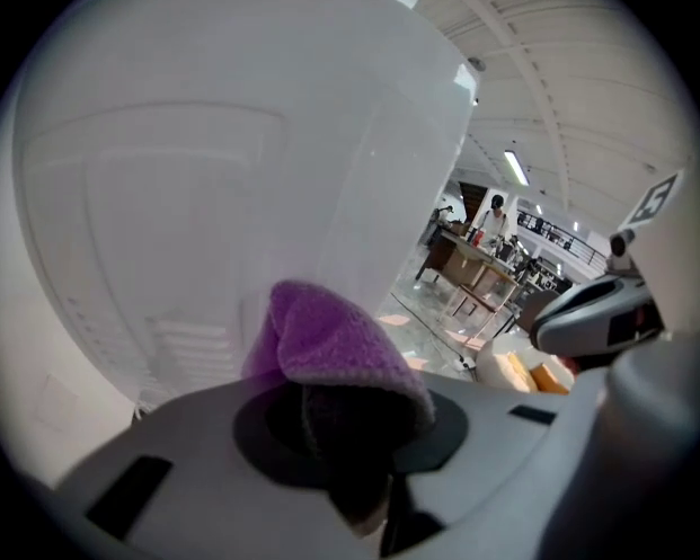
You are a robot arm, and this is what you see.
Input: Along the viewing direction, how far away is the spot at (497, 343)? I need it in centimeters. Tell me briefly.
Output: Seen from the camera, the spot at (497, 343) lies at a depth of 105.3 cm.
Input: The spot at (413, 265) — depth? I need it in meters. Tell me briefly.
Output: From the lens, the spot at (413, 265) is about 2.729 m away.
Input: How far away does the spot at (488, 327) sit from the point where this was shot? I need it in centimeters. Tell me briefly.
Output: The spot at (488, 327) appears at a camera distance of 174.1 cm.
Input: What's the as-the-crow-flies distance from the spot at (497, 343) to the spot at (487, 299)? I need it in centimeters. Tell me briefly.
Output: The 3D distance between the spot at (497, 343) and the spot at (487, 299) comes to 38.1 cm.
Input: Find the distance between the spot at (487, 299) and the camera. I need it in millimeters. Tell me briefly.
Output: The camera sees the spot at (487, 299) at a depth of 1230 mm.
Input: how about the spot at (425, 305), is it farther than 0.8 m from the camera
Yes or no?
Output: Yes
